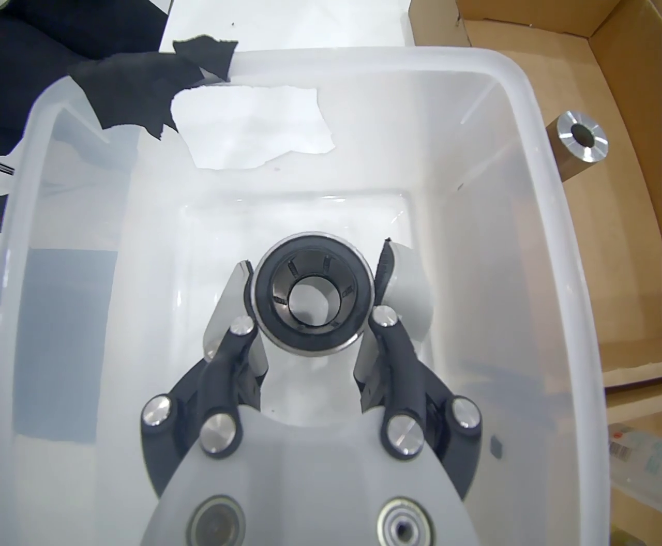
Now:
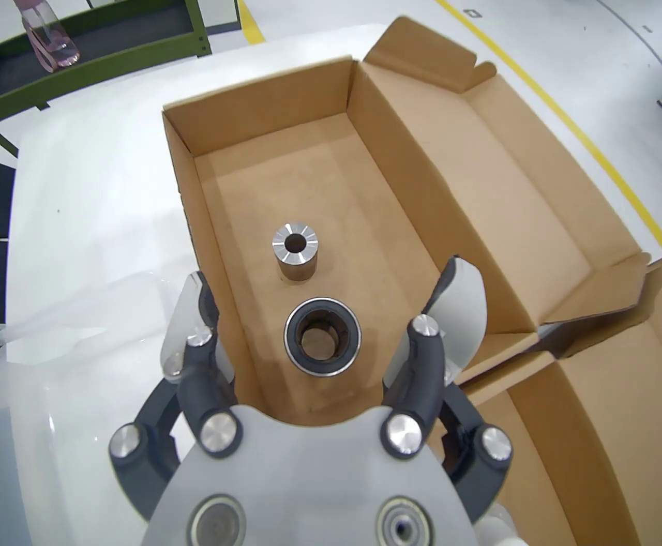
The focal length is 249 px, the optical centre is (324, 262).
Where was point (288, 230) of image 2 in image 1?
[572, 119]
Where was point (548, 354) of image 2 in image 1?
out of view
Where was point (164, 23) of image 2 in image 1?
out of view
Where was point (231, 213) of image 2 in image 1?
hidden
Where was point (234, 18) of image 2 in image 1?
out of view
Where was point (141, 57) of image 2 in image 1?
out of view
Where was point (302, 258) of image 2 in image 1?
[588, 156]
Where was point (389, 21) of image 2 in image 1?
out of view
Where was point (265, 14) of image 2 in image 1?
out of view
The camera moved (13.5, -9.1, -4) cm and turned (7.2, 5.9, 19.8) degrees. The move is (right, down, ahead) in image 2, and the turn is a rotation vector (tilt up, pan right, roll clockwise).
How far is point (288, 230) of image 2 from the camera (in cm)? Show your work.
In image 1: (572, 119)
Lens distortion: too large to triangulate
Estimated depth ~ 20.6 cm
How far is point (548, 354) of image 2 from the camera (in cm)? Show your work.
In image 1: out of view, so can't triangulate
Estimated depth ~ 15.9 cm
